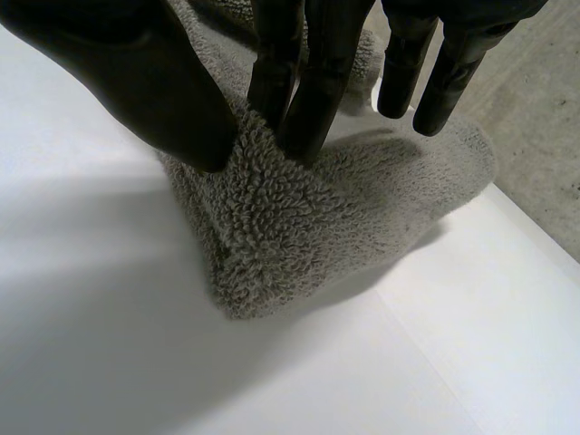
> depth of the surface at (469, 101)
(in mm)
634 mm
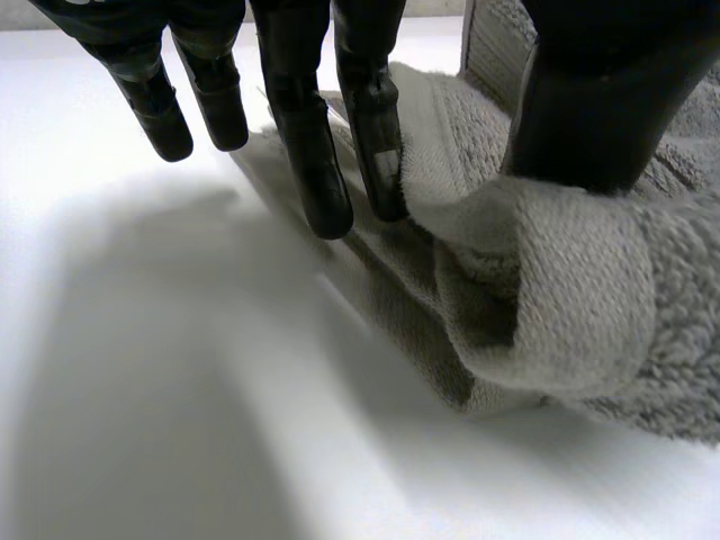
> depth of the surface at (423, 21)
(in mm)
669 mm
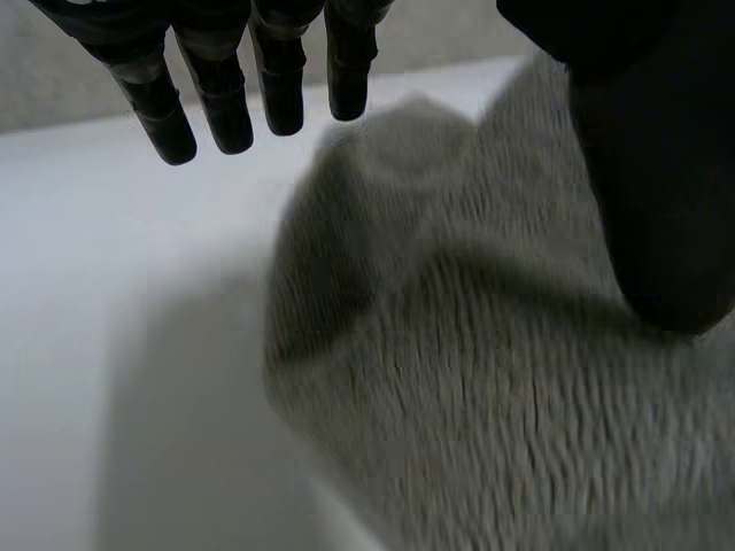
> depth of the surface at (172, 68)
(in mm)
585 mm
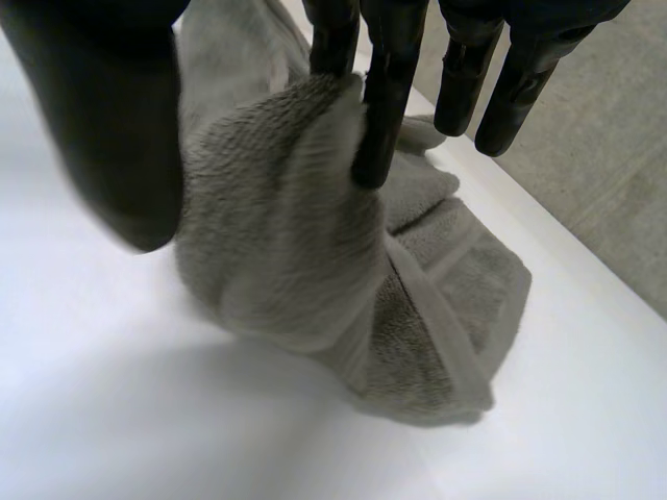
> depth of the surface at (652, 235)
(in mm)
569 mm
